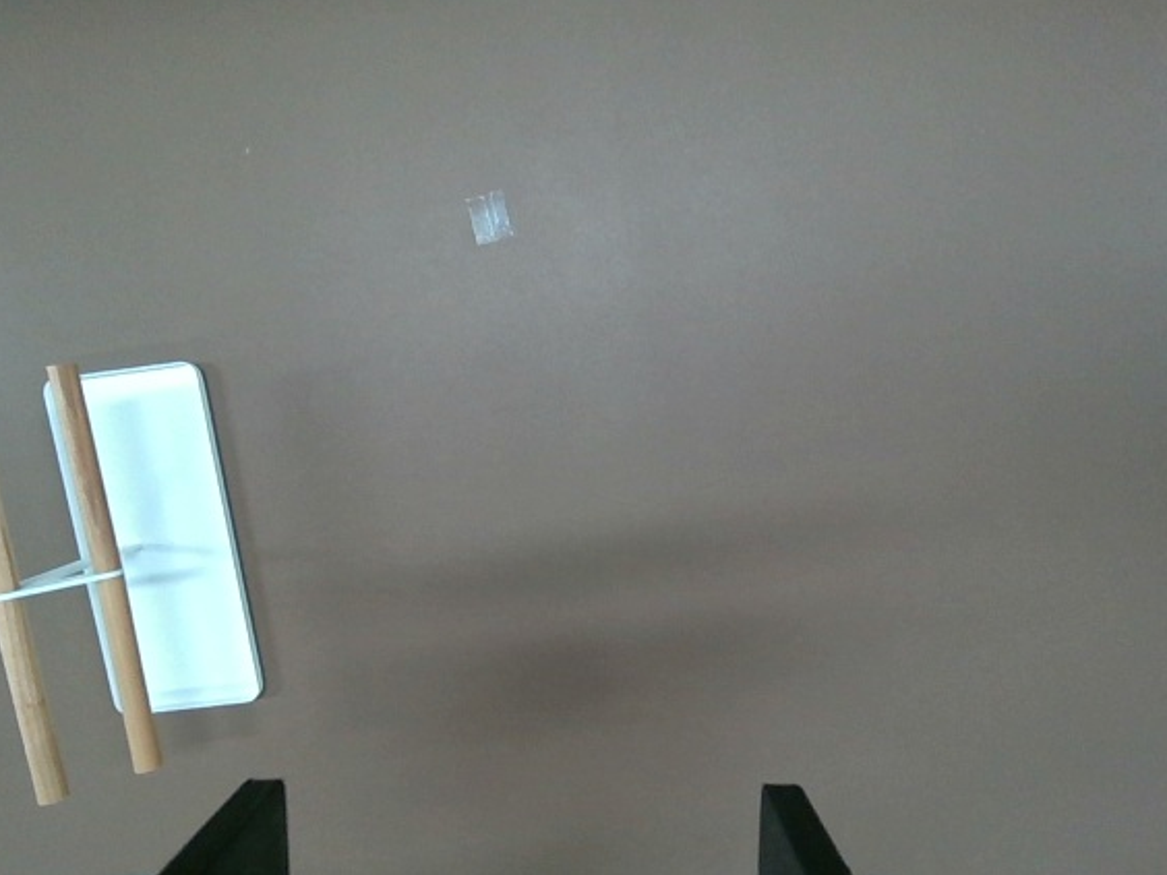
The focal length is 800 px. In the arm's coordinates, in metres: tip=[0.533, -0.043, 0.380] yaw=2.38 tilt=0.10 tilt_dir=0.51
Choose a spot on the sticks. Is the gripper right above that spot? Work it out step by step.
Sticks: at (1, 584)
Where the gripper would land: (579, 482)
Offset right in the picture ≈ -0.303 m
Offset up in the picture ≈ -0.028 m
Picture right, in the arm's axes = (cos(yaw), sin(yaw)) = (cos(2.38), sin(2.38)) = (-0.724, 0.690)
Picture up, in the arm's axes = (-sin(yaw), cos(yaw)) = (-0.690, -0.724)
Move = offset right × picture right + offset up × picture up = -0.303 × (-0.724, 0.690) + (-0.028) × (-0.690, -0.724) = (0.239, -0.189) m
Target = tip + move = (0.533, -0.043) + (0.239, -0.189) = (0.772, -0.232) m
Distance to move = √(0.239² + (-0.189)²) = 0.305 m
Lined up (within 0.02 m)? 0.305 ≥ 0.02, so no
